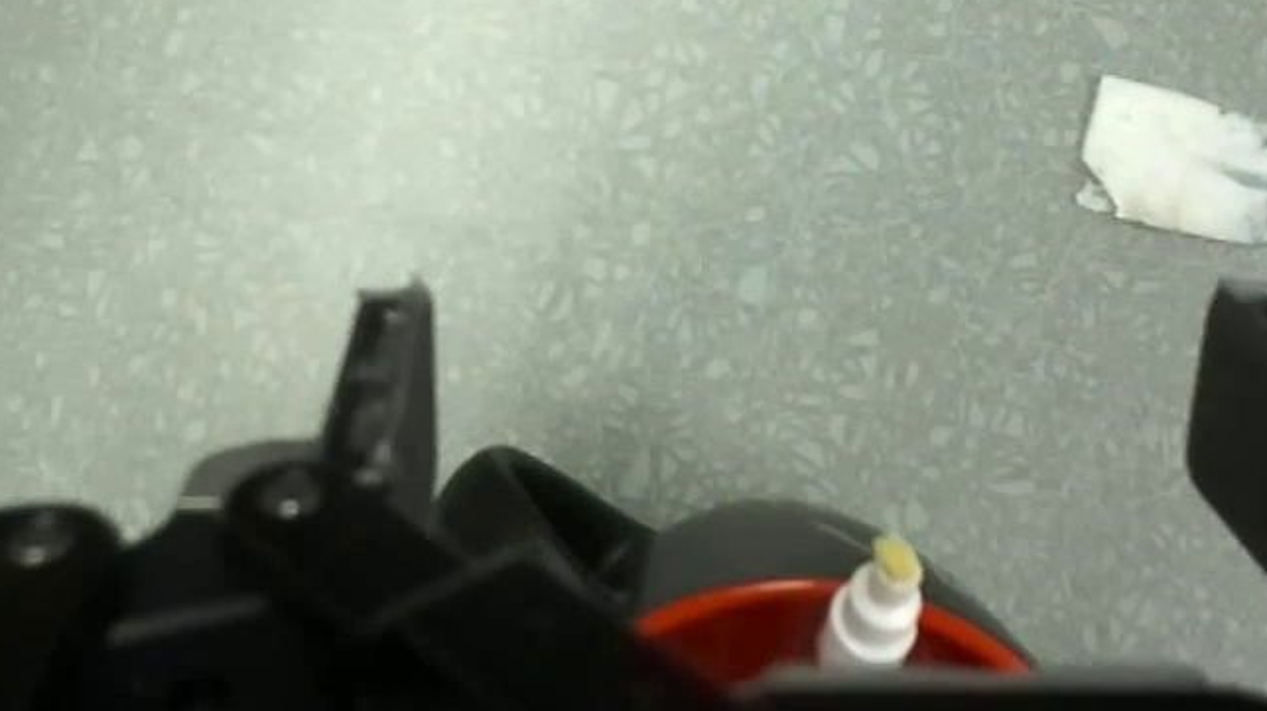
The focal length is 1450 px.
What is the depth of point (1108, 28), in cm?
27.5
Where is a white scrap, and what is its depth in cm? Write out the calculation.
Position in the image: (1195, 168)
Endpoints: (1175, 232), (1211, 105)
Span in the image = sqrt((1211 - 1175)^2 + (232 - 105)^2) = 132 px
Physical span ≈ 2.5 cm
Distance from the camera = focal length * physical span / span in the image = 1450 * 2.5 / 132 = 27.5 cm
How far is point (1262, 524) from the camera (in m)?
0.146
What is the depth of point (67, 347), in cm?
30.4
